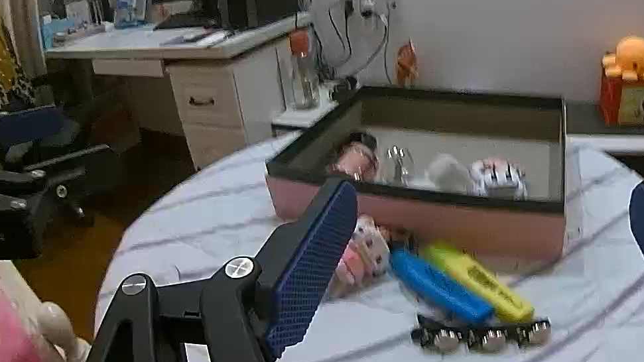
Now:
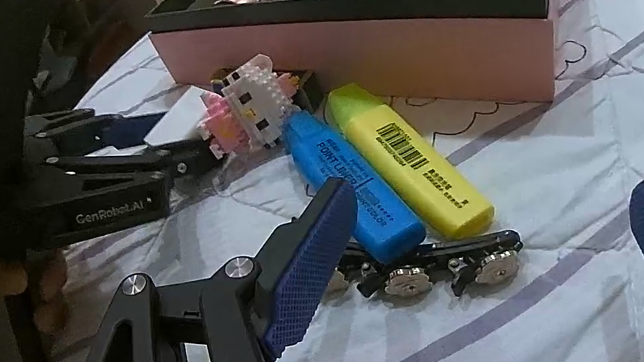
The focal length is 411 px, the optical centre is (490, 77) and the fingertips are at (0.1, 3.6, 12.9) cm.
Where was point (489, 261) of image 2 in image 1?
[535, 330]
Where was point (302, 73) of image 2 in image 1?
[404, 231]
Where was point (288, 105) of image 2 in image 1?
[388, 246]
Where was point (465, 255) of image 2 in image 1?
[523, 327]
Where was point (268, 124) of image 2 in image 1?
[382, 259]
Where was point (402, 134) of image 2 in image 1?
[479, 272]
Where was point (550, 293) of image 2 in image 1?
[564, 348]
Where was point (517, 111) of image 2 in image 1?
[541, 262]
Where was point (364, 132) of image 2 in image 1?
[458, 270]
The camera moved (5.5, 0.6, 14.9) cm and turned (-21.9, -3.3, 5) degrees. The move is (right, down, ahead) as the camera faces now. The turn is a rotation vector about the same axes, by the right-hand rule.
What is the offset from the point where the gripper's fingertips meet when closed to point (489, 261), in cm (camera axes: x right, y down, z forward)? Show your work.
In image 1: (535, 330)
Lens distortion: too large to triangulate
Depth by eye ≈ 12.3 cm
Right of the camera ≈ -0.1 cm
Down from the camera ≈ 5.9 cm
From the fingertips = (right, down, depth) - fingertips = (-0.1, 5.9, 12.3) - (0.1, 3.6, 12.9) = (-0.2, 2.3, -0.6) cm
Between the fingers? no
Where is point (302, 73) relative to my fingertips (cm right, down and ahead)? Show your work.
In image 1: (404, 231)
Lens distortion: significant, but it mostly cancels in the depth
With the camera's turn undone = (404, 231) rotated by (21.9, 3.3, -5) degrees = (440, 72)
Parallax in x = 440 - 302 = 138 px
Pixels from centre = 440 - 490 = -50 px
Depth = (focal length × move right - pixels from centre × move ahead) / parallax = (411 × 5.5 - (-50) × 14.9) / 138 = (2260.5 - (-745)) / 138 = 3005.5 / 138 = 21.8 cm
Right of the camera ≈ -10.7 cm
Down from the camera ≈ -0.2 cm
From the fingertips = (right, down, depth) - fingertips = (-10.7, -0.2, 21.8) - (0.1, 3.6, 12.9) = (-10.8, -3.8, 8.9) cm
Between the fingers? no
